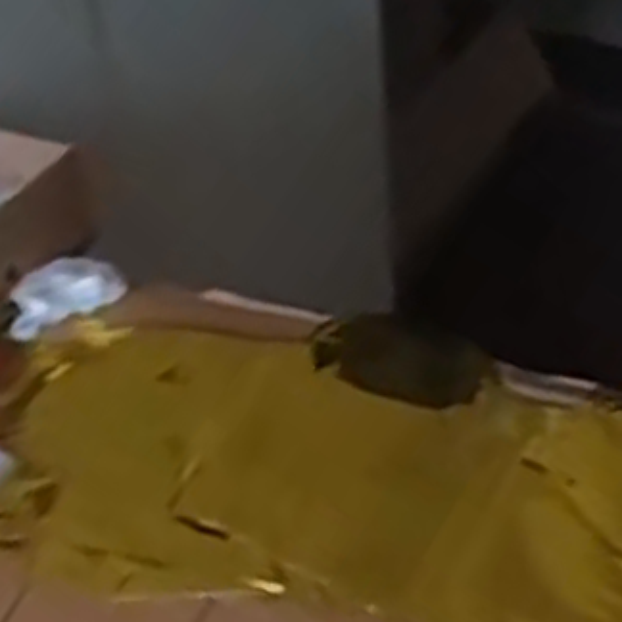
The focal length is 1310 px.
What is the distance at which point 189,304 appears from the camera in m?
0.76

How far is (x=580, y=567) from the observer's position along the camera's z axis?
0.58 metres

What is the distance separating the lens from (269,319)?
2.437 ft

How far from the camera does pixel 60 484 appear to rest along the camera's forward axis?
26.01 inches

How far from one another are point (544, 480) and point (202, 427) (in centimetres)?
18.1

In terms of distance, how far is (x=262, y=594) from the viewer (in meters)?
0.58

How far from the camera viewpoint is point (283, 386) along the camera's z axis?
2.281 feet

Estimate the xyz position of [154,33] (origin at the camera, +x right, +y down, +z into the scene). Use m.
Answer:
(-0.142, -0.251, 1.168)

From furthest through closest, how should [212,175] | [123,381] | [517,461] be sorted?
1. [212,175]
2. [123,381]
3. [517,461]

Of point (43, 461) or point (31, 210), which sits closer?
point (43, 461)

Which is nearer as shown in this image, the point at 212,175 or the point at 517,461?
the point at 517,461

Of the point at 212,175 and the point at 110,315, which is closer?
the point at 110,315

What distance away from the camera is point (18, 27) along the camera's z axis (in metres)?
1.00

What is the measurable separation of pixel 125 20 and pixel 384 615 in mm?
733

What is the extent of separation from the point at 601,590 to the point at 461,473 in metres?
0.09

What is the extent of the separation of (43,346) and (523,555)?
12.04 inches

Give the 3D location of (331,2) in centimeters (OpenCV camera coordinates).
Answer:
(2.0, -30.5, 128.5)

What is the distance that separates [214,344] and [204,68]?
21.25 inches

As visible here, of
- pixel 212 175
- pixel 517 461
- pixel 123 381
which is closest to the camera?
pixel 517 461

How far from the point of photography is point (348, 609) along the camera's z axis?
22.70 inches

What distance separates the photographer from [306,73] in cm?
126.2

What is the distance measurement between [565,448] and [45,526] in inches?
9.94

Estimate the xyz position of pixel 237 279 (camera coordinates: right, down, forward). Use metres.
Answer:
(-0.077, -0.033, 1.345)
